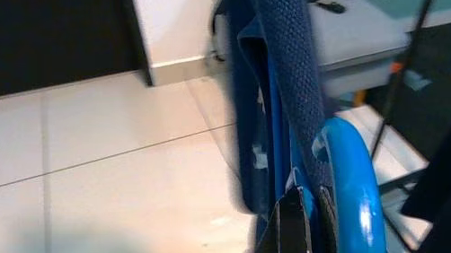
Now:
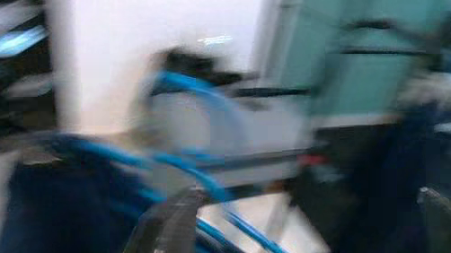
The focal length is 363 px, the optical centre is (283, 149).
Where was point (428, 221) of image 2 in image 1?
on the gripper
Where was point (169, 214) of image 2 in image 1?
on the gripper
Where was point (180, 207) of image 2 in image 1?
on the gripper
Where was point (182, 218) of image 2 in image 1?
on the gripper
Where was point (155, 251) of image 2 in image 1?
on the gripper
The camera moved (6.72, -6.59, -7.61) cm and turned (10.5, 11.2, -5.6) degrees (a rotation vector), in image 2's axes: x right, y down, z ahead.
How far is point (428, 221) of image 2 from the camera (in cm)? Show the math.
Same point in image 1: it moves with the camera, so can't triangulate
Depth ≈ 10.6 cm
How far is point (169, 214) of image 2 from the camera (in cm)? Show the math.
Same point in image 1: it moves with the camera, so can't triangulate
Depth ≈ 8.8 cm
